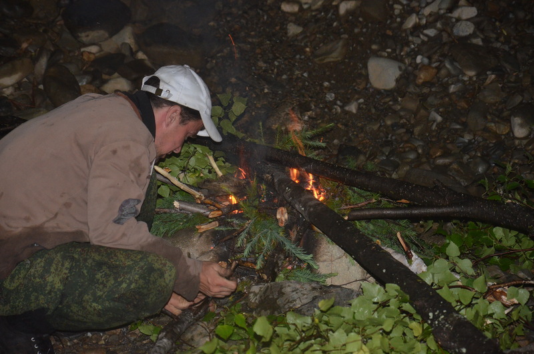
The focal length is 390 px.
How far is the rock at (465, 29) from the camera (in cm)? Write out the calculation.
Edges: (452, 28), (474, 28)
Physical size ≈ 36.2 cm
Size in pixels = 474 − 452 = 22 px
Depth = focal length × physical size ÷ size in pixels = 390 × 36.2 ÷ 22 = 641.7 cm
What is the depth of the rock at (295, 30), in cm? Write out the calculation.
Edges: (287, 29), (302, 29)
Physical size ≈ 30.2 cm
Size in pixels = 302 − 287 = 15 px
Depth = focal length × physical size ÷ size in pixels = 390 × 30.2 ÷ 15 = 785.2 cm
